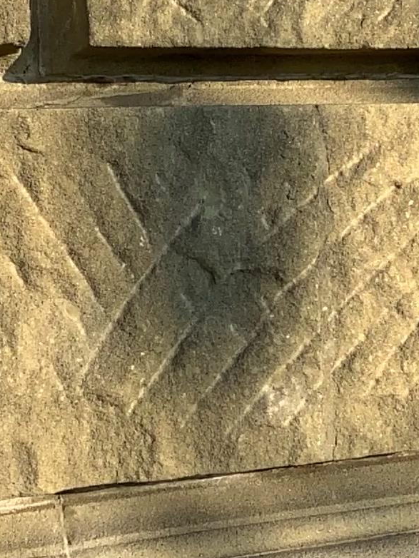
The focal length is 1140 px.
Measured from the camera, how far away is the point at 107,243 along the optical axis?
51.1 inches

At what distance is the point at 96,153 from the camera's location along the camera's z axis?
129cm

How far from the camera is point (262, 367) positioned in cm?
137

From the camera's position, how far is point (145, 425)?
134cm

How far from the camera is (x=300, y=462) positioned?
4.67 feet

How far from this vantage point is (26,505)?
132 cm

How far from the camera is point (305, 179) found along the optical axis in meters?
1.38

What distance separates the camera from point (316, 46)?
138 centimetres

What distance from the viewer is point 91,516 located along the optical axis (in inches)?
55.3
